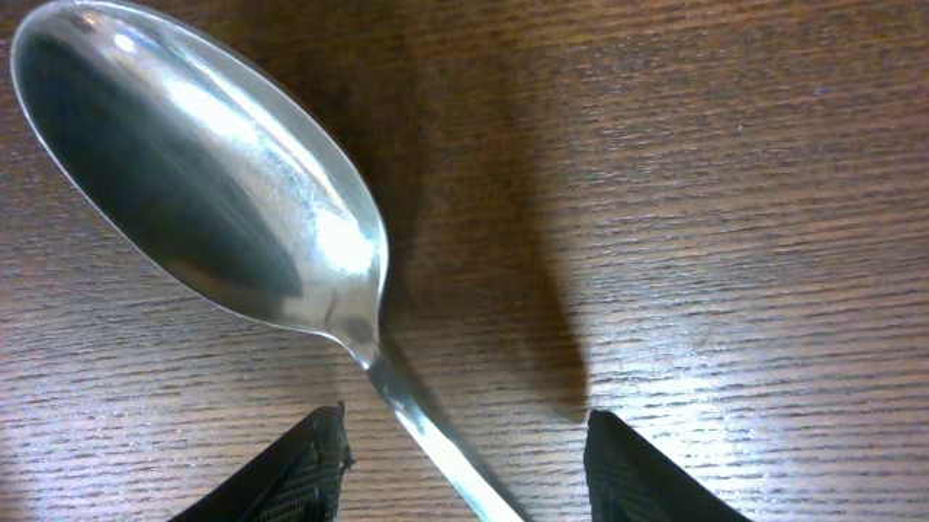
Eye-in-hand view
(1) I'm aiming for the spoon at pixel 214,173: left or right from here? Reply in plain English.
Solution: Compared with the jaws, the spoon at pixel 214,173 is off to the left.
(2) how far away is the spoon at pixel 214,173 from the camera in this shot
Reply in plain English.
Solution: Along the camera's viewing axis, the spoon at pixel 214,173 is 77 mm out.
